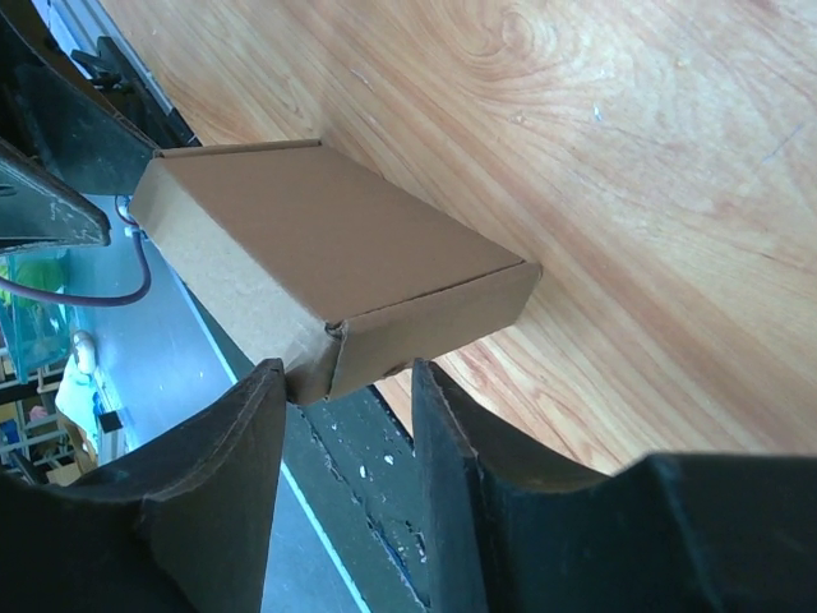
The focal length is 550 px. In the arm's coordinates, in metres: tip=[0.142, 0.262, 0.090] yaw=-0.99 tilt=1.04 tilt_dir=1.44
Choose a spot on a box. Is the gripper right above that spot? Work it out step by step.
Box: at (347, 284)
Spot straight below the gripper: (326, 369)
Gap right in the image ≈ -0.009 m (as if seen from straight overhead; perspective puts the point's pixel right of the landing spot)
Gap up in the image ≈ 0.020 m
Image right, in the arm's axes = (cos(yaw), sin(yaw)) = (cos(-0.99), sin(-0.99)) = (0.549, -0.836)
Image up, in the arm's axes = (-sin(yaw), cos(yaw)) = (0.836, 0.549)
Move = gap right × image right + gap up × image up = -0.009 × (0.549, -0.836) + 0.020 × (0.836, 0.549) = (0.012, 0.019) m
New position = tip + move = (0.142, 0.262) + (0.012, 0.019) = (0.154, 0.281) m
Distance to move = √(0.012² + 0.019²) = 0.022 m
Lined up (within 0.02 m)? 0.022 ≥ 0.02, so no
